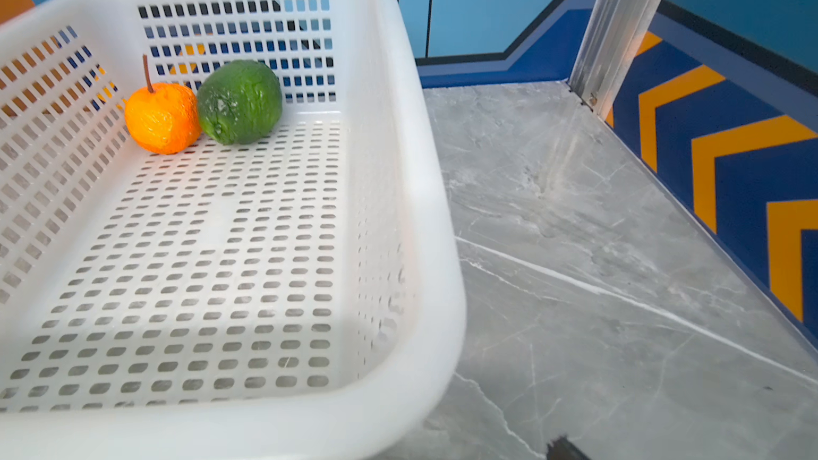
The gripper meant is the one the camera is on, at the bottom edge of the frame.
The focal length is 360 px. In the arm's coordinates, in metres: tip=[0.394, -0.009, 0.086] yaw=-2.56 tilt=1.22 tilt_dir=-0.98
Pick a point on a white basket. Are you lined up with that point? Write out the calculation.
White basket: at (146, 458)
Where the gripper would land if lowered straight down: (365, 458)
Offset right in the image ≈ -0.045 m
Offset up in the image ≈ -0.005 m
Image right, in the arm's axes = (cos(yaw), sin(yaw)) = (cos(-2.56), sin(-2.56)) = (-0.836, -0.549)
Image up, in the arm's axes = (-sin(yaw), cos(yaw)) = (0.549, -0.836)
Move = offset right × image right + offset up × image up = -0.045 × (-0.836, -0.549) + (-0.005) × (0.549, -0.836) = (0.035, 0.029) m
New position = tip + move = (0.394, -0.009) + (0.035, 0.029) = (0.429, 0.020) m
Length of the move = √(0.035² + 0.029²) = 0.045 m
Lined up (within 0.02 m)? 0.045 ≥ 0.02, so no
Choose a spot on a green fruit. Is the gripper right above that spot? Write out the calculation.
Green fruit: at (239, 102)
Where the gripper would land if lowered straight down: (365, 458)
Offset right in the image ≈ -0.102 m
Offset up in the image ≈ 0.254 m
Image right, in the arm's axes = (cos(yaw), sin(yaw)) = (cos(-2.56), sin(-2.56)) = (-0.836, -0.549)
Image up, in the arm's axes = (-sin(yaw), cos(yaw)) = (0.549, -0.836)
Move = offset right × image right + offset up × image up = -0.102 × (-0.836, -0.549) + 0.254 × (0.549, -0.836) = (0.225, -0.156) m
New position = tip + move = (0.394, -0.009) + (0.225, -0.156) = (0.619, -0.165) m
Length of the move = √(0.225² + (-0.156)²) = 0.274 m
Lined up (within 0.02 m)? 0.274 ≥ 0.02, so no
